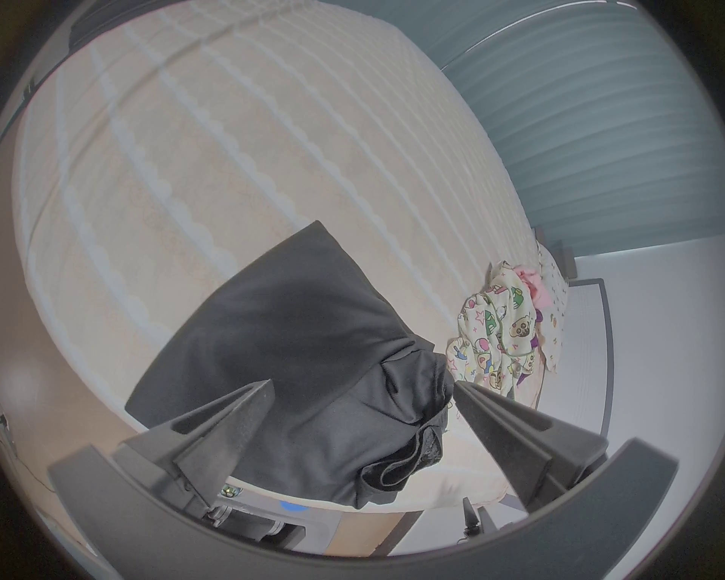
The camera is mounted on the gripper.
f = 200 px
In this picture, how far from the camera is the point at [389, 258]? Tell me briefly.
Approximately 9.4 inches.
Is the point at [361, 394] or is the point at [393, 256] the farther one from the camera? Tell me briefly.
The point at [393, 256] is further.
Guess how far the point at [514, 321] is from the lens. Tell me briefly.
Roughly 12.9 inches from the viewpoint.
Depth-wise, which is further back, the point at [357, 353] or the point at [460, 277]? Tell me briefly.
The point at [460, 277] is the farther one.
What distance separates the point at [460, 277] from the point at [357, 353]? Tell me briefly.
Best guess: 10.0 inches.
How much distance separates the camera from the point at [311, 210]? Tell me briefly.
7.3 inches, roughly.
Determine the distance from the point at [514, 321] to the point at [361, 394]. Tell me briefly.
Around 13.4 inches, point to point.
